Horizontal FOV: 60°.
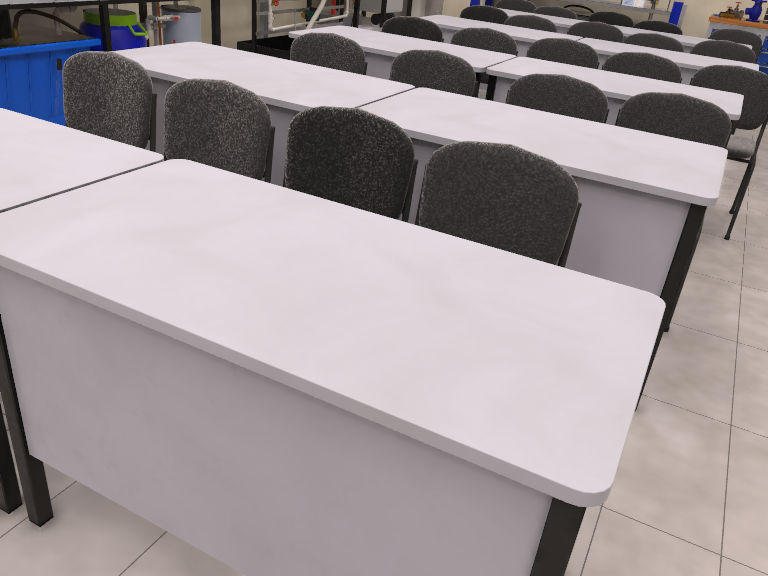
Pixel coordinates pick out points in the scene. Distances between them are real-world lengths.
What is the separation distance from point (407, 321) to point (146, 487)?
632 mm

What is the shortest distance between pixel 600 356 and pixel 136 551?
114.0 cm

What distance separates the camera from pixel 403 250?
131.5 centimetres

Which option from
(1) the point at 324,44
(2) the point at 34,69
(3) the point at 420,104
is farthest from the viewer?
(2) the point at 34,69

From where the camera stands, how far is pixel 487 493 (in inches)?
34.99

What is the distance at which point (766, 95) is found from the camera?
363.7 centimetres

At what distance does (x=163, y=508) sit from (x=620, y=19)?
6.41 m

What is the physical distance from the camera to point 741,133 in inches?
235.41

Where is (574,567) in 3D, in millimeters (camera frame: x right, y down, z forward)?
(459, 673, 1600)

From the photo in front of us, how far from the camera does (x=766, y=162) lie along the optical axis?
5.16m

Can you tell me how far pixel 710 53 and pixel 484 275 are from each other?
463.2cm

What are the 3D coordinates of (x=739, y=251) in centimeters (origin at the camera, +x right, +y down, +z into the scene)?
(186.4, -19.1, 348.5)

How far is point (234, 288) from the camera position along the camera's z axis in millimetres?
1118

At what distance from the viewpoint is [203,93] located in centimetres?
216.6

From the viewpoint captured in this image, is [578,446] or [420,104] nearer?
[578,446]

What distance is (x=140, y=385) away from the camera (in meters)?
1.16

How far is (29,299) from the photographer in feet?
4.00

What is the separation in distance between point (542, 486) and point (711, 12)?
8.80 meters

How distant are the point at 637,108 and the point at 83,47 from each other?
3163 mm

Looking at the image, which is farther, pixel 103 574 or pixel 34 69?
pixel 34 69

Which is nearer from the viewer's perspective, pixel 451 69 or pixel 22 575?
pixel 22 575

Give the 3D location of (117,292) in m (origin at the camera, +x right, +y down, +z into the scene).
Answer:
(-0.429, 0.007, 1.070)

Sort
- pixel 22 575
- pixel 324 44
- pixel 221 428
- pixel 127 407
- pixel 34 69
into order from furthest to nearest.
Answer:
pixel 34 69, pixel 324 44, pixel 22 575, pixel 127 407, pixel 221 428
